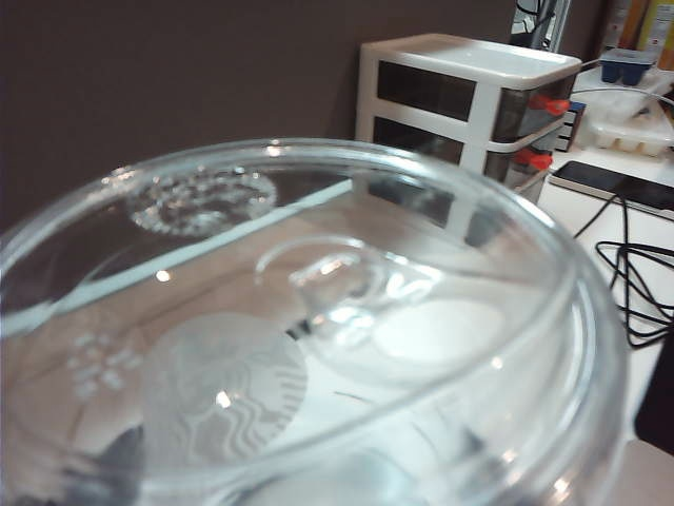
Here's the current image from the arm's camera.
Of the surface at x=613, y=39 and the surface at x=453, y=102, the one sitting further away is the surface at x=613, y=39.
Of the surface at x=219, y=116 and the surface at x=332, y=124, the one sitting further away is the surface at x=332, y=124.
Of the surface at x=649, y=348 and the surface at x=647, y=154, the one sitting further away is the surface at x=647, y=154.
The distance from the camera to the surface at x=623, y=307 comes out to 38.6 cm.
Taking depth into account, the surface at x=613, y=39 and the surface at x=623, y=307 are 70.7 cm apart.
